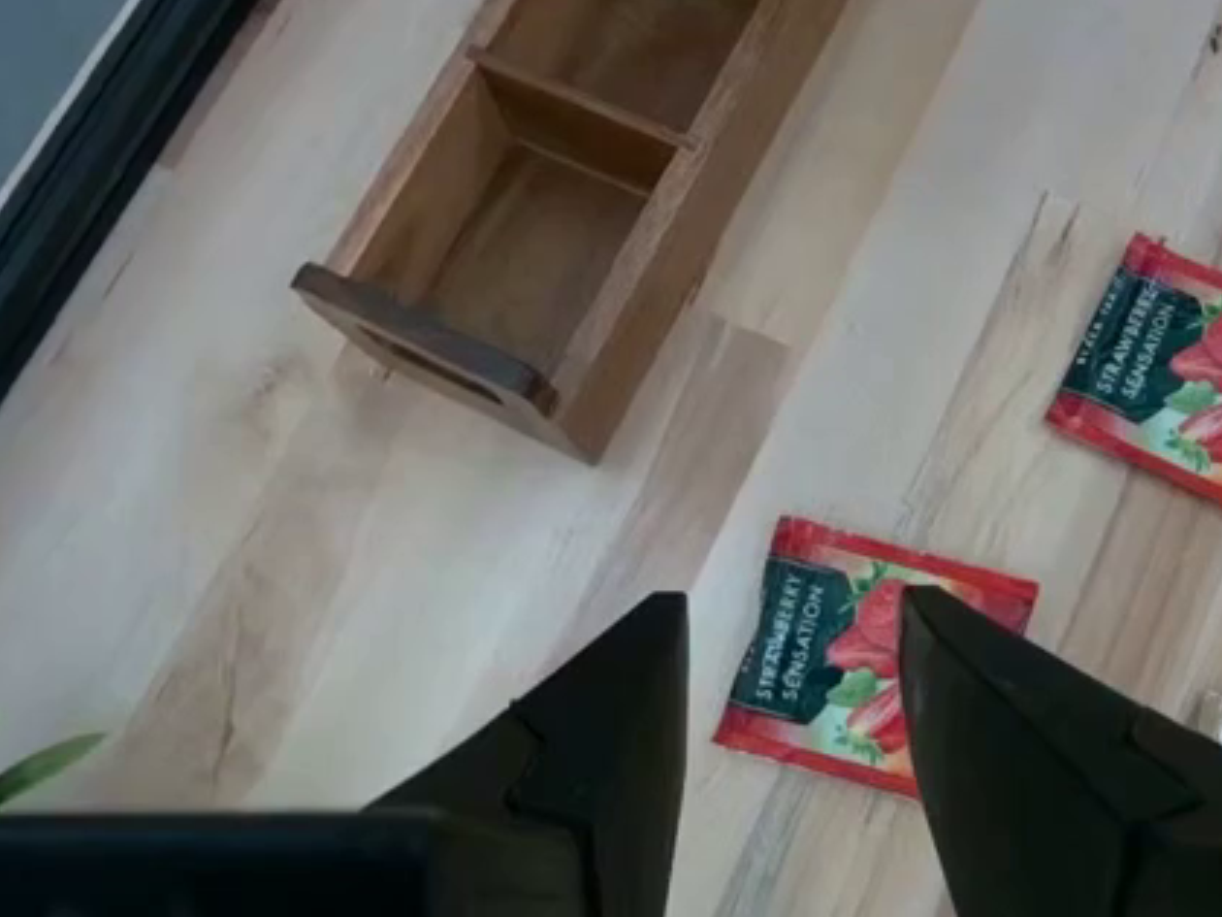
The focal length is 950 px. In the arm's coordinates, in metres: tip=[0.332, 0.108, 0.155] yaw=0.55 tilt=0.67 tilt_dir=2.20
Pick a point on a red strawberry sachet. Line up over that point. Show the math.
Red strawberry sachet: pixel (868, 653)
Spot straight below the gripper: (787, 720)
Offset right in the image ≈ 0.023 m
Offset up in the image ≈ 0.018 m
Image right, in the arm's axes = (cos(yaw), sin(yaw)) = (cos(0.55), sin(0.55)) = (0.853, 0.523)
Image up, in the arm's axes = (-sin(yaw), cos(yaw)) = (-0.523, 0.853)
Move = offset right × image right + offset up × image up = 0.023 × (0.853, 0.523) + 0.018 × (-0.523, 0.853) = (0.010, 0.027) m
Target = tip + move = (0.332, 0.108) + (0.010, 0.027) = (0.342, 0.135) m
Distance to move = √(0.010² + 0.027²) = 0.029 m
Lined up before moving (within 0.02 m)? 0.029 ≥ 0.02, so no
